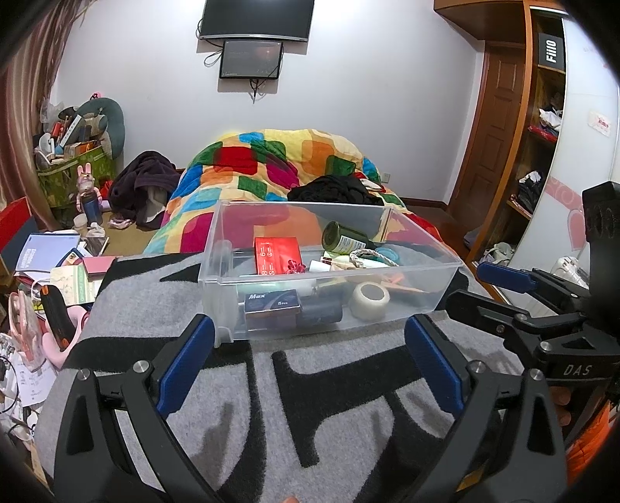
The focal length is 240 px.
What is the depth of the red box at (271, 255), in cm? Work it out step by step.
Physical size ≈ 5.5 cm
Edges: (255, 256), (300, 254)
Apparent size = √((300 - 255)² + (256 - 254)²) = 45 px
Distance from the camera = focal length · physical size / apparent size = 240 · 5.5 / 45 = 29.3 cm
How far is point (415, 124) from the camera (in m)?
1.766
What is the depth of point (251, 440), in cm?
11.9
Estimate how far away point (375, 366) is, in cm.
18.8
